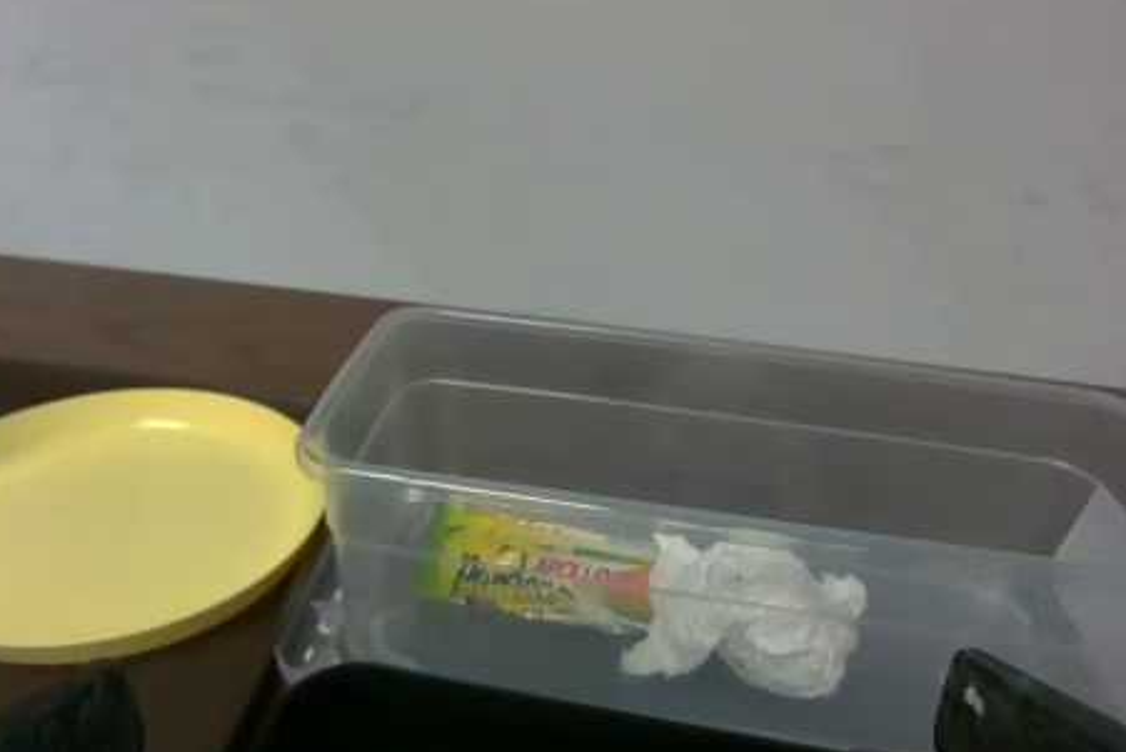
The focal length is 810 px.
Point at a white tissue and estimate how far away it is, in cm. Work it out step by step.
Location: (742, 605)
Opposite edges: (652, 604), (855, 632)
Size in pixels = √((855 - 652)² + (632 - 604)²) = 205 px
Real size ≈ 6.5 cm
Distance from the camera = focal length · real size / size in pixels = 810 · 6.5 / 205 = 25.7 cm
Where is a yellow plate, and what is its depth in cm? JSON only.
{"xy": [98, 523], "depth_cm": 36.3}
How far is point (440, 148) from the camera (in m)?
0.57
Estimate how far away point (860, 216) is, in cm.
55.9
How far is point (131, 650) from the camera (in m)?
0.30
